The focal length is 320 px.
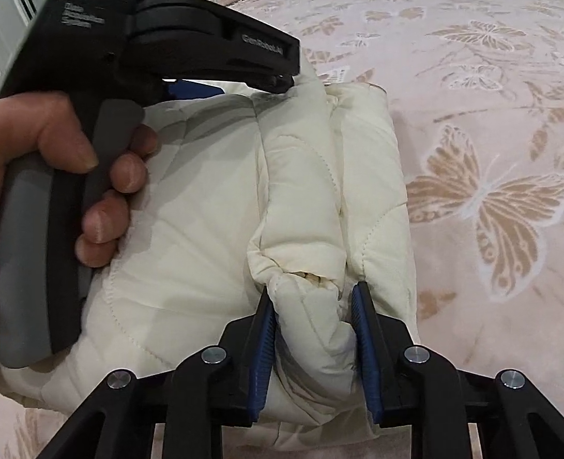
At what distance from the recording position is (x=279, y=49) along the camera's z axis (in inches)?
5.23

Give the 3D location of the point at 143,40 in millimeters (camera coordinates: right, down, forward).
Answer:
(-51, -65, 90)

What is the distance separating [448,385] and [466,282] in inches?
3.47

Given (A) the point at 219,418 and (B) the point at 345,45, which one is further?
(B) the point at 345,45

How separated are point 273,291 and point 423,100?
0.732ft

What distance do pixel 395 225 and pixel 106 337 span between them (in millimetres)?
131

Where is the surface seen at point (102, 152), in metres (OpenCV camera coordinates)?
(-0.075, -0.030, 0.114)

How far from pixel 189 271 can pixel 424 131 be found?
0.619ft

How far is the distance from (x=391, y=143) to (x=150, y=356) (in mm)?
144

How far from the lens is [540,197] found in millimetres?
140

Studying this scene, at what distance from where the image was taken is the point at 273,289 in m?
0.105

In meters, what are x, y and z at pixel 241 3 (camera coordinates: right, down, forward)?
(-0.196, -0.917, 1.074)

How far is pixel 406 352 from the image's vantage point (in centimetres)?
7.4

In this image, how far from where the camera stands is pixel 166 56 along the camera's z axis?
0.339ft

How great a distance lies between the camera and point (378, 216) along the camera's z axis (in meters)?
0.125

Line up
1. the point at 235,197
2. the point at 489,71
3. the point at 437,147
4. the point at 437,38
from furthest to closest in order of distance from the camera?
the point at 437,38
the point at 489,71
the point at 437,147
the point at 235,197

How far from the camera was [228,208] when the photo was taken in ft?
0.438

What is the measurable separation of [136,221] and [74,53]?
8.0cm

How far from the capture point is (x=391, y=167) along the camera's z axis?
13.8 cm

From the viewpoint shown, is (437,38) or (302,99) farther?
(437,38)

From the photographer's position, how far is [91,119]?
0.106 m

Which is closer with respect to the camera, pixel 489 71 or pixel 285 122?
pixel 285 122

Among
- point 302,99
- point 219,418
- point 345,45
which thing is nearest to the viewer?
point 219,418
